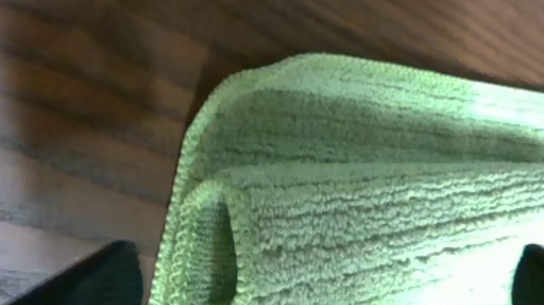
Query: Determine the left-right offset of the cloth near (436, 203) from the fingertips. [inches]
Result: Approximately 1.4 inches right.
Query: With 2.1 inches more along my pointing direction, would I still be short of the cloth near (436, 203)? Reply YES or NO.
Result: NO
